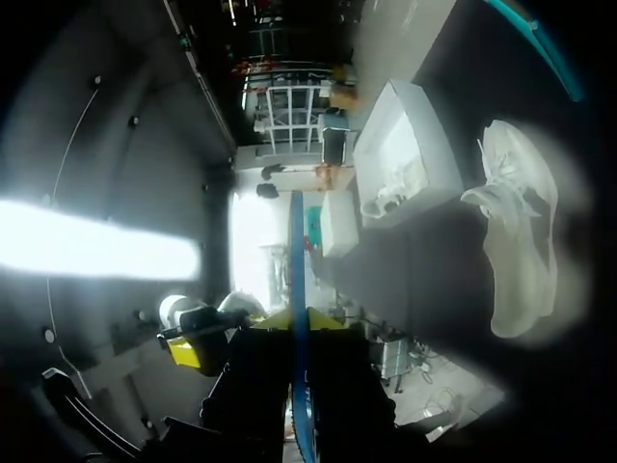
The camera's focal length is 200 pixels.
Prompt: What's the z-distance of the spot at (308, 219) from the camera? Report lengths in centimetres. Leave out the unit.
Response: 185.1

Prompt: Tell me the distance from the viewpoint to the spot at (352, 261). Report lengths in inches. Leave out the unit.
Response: 45.6

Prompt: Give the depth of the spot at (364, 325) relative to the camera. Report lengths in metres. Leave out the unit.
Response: 2.175

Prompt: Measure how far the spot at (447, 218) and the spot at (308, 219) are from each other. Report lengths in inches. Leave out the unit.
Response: 59.7

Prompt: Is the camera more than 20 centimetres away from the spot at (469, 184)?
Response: Yes.

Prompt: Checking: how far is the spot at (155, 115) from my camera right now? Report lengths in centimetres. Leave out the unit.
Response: 215.1

